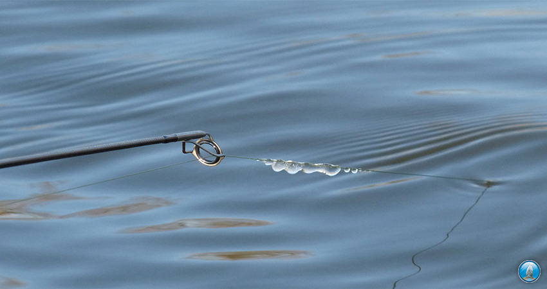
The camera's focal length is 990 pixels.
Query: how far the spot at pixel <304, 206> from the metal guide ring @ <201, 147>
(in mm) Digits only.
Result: 50
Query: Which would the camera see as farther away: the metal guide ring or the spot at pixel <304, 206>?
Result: spot at pixel <304, 206>
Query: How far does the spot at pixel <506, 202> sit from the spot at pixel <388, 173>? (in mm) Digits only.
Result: 35
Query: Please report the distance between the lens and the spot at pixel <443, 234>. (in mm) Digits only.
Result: 247
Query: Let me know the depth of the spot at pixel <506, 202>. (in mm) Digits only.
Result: 257
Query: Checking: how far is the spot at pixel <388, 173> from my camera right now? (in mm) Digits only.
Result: 276
